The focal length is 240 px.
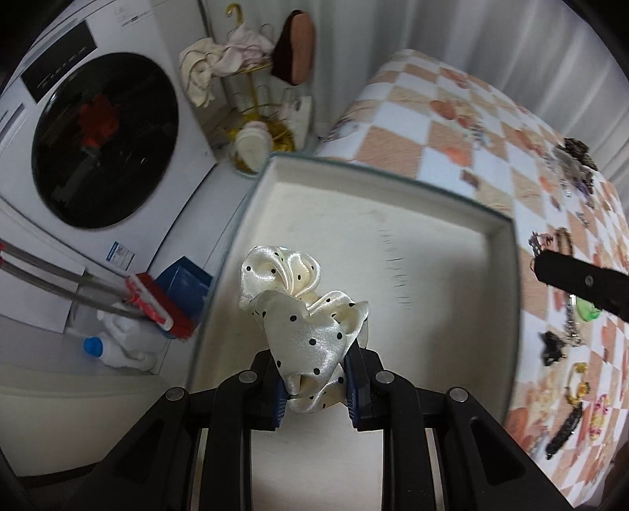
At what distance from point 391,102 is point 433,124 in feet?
0.201

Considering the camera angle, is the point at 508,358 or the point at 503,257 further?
the point at 503,257

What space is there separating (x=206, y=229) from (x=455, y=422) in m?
0.927

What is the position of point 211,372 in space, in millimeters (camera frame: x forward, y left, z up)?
(144, 73, -71)

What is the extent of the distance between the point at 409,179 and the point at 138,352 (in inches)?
33.24

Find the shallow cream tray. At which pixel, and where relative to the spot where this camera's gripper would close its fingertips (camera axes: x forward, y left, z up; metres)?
(433, 197), offset (0.039, -0.091, 0.091)

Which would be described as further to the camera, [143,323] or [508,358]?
[143,323]

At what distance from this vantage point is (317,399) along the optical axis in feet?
0.294

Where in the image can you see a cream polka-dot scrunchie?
(302, 302)

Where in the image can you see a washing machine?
(102, 134)

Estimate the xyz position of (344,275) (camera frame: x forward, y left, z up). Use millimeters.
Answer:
(171, -19, -5)

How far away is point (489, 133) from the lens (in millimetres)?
247

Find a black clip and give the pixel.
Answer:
(553, 348)

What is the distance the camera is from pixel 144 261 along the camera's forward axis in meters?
0.712

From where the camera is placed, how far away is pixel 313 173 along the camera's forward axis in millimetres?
182

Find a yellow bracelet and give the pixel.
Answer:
(577, 383)

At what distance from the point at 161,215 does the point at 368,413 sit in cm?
90.0

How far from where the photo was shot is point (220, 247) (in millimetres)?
814

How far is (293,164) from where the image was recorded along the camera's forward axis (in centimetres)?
17.5

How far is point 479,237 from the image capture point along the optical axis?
0.605ft

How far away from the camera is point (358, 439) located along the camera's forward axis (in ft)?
0.439

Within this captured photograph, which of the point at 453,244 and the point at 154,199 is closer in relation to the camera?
the point at 453,244
